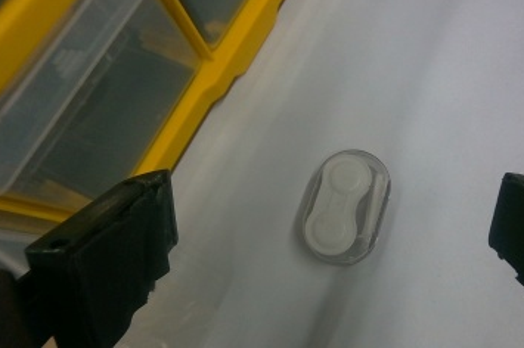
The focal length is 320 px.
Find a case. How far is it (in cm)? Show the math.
Position in the image: (344, 208)
Edges: (325, 262), (360, 151)
Span in pixels = sqrt((360 - 325)^2 + (262 - 151)^2) = 116 px
Physical span: about 6.5 cm
Depth = focal length * physical span / span in pixels = 320 * 6.5 / 116 = 17.9 cm
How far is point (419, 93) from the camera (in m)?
0.206
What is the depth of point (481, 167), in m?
0.186
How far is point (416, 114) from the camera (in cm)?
20.2
